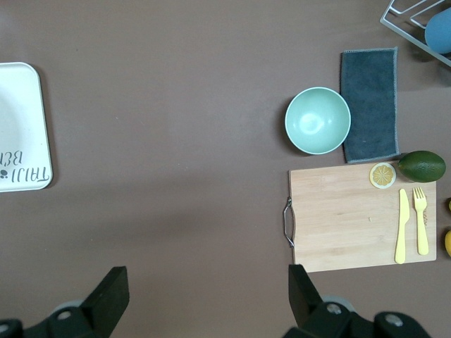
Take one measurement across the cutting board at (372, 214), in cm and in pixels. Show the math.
Physical size ≈ 32.5 cm
Opposite edges: (293, 221), (435, 210)
Size in the image = sqrt((435 - 293)^2 + (221 - 210)^2) = 142 px
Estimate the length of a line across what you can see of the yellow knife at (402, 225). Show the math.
Physical size ≈ 16.9 cm
Opposite edges: (400, 263), (405, 190)
Size in the image = sqrt((405 - 400)^2 + (263 - 190)^2) = 73 px
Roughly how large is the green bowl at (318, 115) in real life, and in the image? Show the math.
Physical size ≈ 13.4 cm
Opposite edges: (318, 87), (318, 153)
Size in the image = 153 - 87 = 66 px
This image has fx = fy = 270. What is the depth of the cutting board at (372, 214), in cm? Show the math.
Depth = focal length * physical size / size in the image = 270 * 32.5 / 142 = 61.8 cm
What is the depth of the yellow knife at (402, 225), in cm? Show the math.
Depth = focal length * physical size / size in the image = 270 * 16.9 / 73 = 62.5 cm
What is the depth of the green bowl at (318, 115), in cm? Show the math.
Depth = focal length * physical size / size in the image = 270 * 13.4 / 66 = 54.8 cm
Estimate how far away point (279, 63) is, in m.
0.580
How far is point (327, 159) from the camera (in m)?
0.602
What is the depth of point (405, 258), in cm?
61.8
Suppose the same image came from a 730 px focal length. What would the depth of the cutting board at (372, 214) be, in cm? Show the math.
Depth = focal length * physical size / size in the image = 730 * 32.5 / 142 = 167.1 cm
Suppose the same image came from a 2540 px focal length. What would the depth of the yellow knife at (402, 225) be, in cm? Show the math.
Depth = focal length * physical size / size in the image = 2540 * 16.9 / 73 = 588.0 cm
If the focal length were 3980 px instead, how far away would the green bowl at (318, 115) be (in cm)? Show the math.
Depth = focal length * physical size / size in the image = 3980 * 13.4 / 66 = 808.1 cm
